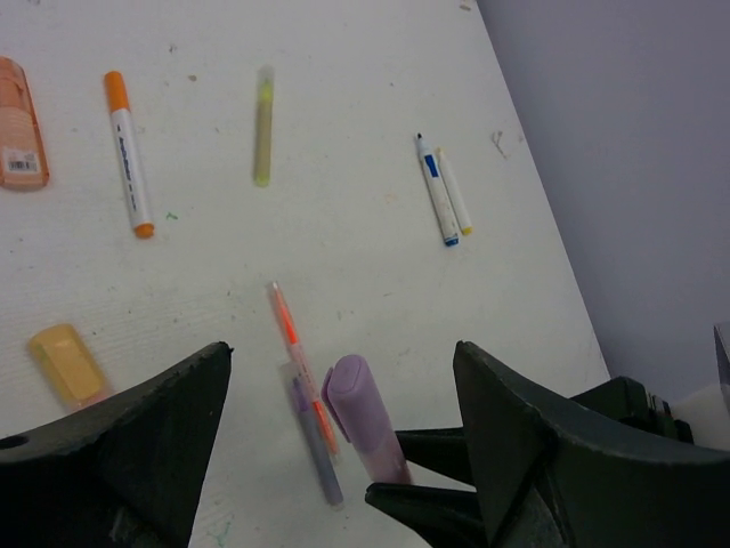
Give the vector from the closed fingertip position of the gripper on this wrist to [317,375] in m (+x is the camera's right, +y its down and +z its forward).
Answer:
(-0.036, 0.056, 0.218)

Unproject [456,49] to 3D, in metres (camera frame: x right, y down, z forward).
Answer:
(0.124, -0.334, 0.648)

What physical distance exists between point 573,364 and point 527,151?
33.7 centimetres

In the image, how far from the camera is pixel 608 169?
26.90 inches

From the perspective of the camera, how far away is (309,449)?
0.345 metres

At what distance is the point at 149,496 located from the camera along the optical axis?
0.090 meters

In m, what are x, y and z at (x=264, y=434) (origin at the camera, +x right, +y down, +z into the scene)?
(-0.079, 0.115, 0.325)

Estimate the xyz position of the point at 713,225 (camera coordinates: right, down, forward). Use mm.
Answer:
(467, -71, 602)

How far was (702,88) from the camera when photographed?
586 millimetres

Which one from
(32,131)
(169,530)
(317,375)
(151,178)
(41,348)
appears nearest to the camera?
(169,530)

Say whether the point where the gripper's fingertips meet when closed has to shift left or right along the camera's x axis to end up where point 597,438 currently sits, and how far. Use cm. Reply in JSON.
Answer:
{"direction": "right", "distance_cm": 4.5}

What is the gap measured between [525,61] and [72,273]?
2.450 feet

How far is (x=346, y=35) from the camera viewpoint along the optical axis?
49.8 cm

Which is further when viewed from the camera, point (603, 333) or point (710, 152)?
point (603, 333)

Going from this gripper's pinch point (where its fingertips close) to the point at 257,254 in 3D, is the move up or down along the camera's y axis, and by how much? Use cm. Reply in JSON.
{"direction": "up", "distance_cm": 4.3}

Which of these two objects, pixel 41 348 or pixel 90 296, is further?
pixel 90 296

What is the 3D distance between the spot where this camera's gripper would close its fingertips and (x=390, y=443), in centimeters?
7.1

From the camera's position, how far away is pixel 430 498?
19.6cm

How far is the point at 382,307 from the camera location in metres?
0.429

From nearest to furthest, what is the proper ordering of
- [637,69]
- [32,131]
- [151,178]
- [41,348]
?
1. [41,348]
2. [32,131]
3. [151,178]
4. [637,69]

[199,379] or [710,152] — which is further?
[710,152]

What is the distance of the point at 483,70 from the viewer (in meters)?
0.683

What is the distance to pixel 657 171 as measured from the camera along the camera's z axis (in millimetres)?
637

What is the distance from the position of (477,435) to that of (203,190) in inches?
11.64

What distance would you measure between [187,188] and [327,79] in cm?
21.0

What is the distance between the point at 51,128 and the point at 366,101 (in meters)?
0.305

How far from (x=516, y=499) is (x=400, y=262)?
1.226 feet
